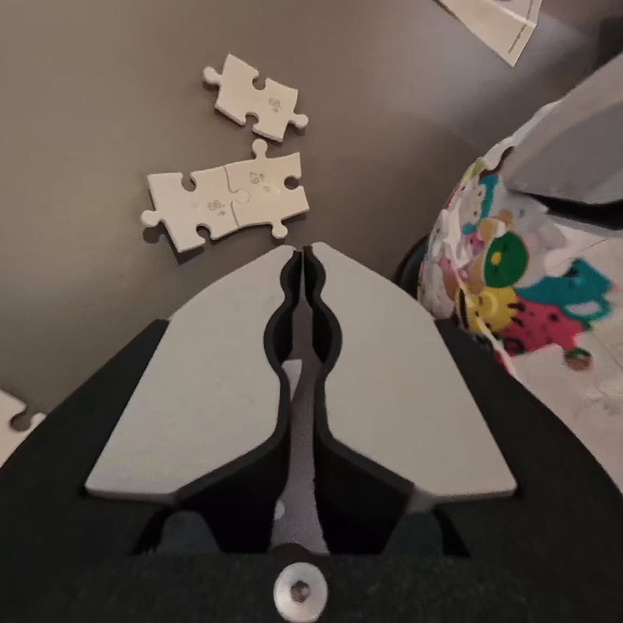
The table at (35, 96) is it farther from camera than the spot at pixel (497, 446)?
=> yes
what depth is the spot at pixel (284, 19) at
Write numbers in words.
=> eighteen centimetres
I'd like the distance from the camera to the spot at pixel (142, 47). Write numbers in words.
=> sixteen centimetres
